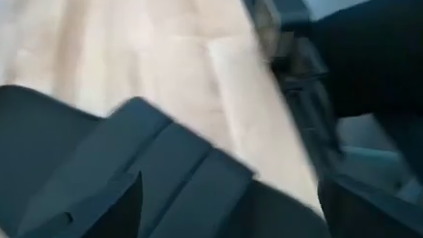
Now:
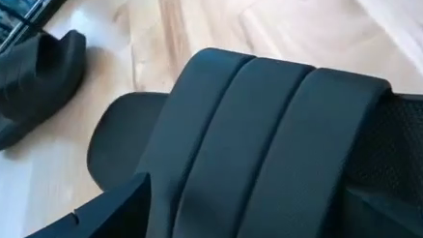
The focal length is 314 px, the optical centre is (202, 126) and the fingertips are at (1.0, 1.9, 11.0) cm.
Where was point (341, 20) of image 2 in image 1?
[204, 96]
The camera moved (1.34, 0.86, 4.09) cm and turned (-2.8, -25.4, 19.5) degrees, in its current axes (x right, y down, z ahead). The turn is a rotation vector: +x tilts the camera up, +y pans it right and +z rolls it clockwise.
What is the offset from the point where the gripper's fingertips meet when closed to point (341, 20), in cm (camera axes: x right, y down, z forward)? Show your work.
Match in image 1: (204, 96)
Lens distortion: small
Without the rotation = (204, 96) rotated by (2.8, 25.4, -19.5) degrees = (336, 52)
Shift in y = 52 − 20 = 32 px
Pixels from centre = 52 − 126 = -74 px
Depth = (focal length × move down − pixels from centre × move ahead) / shift = (314 × 0.86 − (-74) × 4.09) / 32 = (270.04 − (-302.66)) / 32 = 572.7 / 32 = 17.9 cm
Right of the camera = (x − centre x) × depth / focal length = (341 − 202) × 17.9 / 314 = 7.9 cm
Down from the camera = (y − centre y) × depth / focal length = (20 − 126) × 17.9 / 314 = -6.0 cm
From the fingertips = (right, down, depth) − fingertips = (7.9, -6.0, 17.9) − (1.0, 1.9, 11.0) = (6.9, -7.9, 6.9) cm
Between the fingers? no
